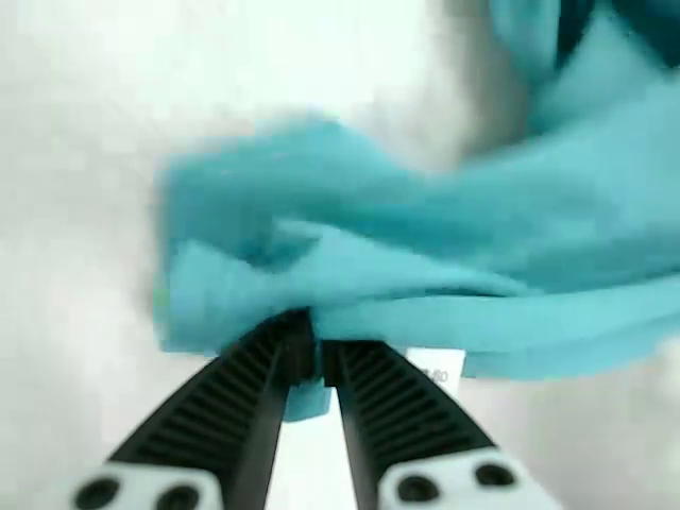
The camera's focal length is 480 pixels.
At what distance from the camera does point (391, 319) appear (centimetres)?
approx. 12.4 cm
depth from camera for point (430, 491)
Use centimetres.
approx. 7.4 cm
Less than 8 cm between the lens and point (117, 94)?
nope
What is the direct line distance between point (400, 107) and point (151, 464) (centimetres)?
approx. 12.5 cm
How far into the scene is point (151, 464), counting from the camera (centimetres)?
approx. 7.8 cm
